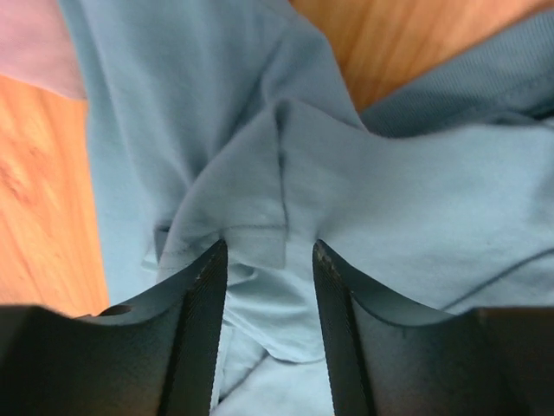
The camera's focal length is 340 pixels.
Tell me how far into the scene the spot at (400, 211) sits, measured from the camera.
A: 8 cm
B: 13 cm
B
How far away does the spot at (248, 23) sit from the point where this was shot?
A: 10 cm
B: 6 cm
A
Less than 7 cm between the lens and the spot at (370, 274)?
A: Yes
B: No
B
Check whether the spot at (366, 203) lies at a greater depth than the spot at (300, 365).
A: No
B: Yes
A
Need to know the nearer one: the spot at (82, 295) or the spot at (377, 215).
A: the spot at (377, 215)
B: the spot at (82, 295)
A
